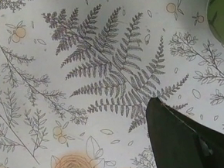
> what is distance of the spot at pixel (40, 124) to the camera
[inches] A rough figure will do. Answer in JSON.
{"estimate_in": 12}
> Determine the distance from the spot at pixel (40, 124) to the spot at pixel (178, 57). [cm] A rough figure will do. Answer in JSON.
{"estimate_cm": 15}
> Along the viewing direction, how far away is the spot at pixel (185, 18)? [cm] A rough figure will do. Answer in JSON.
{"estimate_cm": 28}
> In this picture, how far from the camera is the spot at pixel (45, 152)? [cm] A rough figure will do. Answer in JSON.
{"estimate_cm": 31}
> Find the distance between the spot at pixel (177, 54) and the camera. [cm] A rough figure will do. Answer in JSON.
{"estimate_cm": 29}
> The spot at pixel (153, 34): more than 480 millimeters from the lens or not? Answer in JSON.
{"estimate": false}
